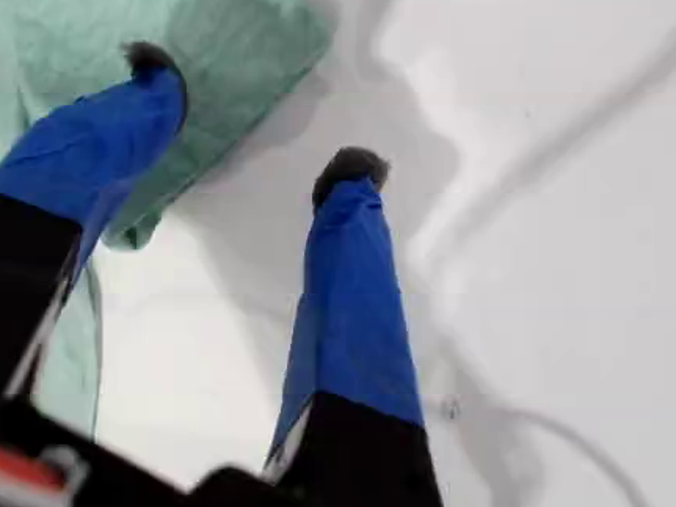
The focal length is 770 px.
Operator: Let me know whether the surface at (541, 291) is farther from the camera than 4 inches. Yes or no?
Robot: Yes
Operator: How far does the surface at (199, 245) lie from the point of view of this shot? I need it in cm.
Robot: Approximately 25.9 centimeters
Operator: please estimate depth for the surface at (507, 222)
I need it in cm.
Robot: Approximately 21.7 centimeters
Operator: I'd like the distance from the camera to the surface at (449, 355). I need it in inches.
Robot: Approximately 9.4 inches
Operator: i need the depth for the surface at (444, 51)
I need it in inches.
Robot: Approximately 8.2 inches
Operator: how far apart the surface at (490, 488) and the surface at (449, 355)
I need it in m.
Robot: Approximately 0.046 meters
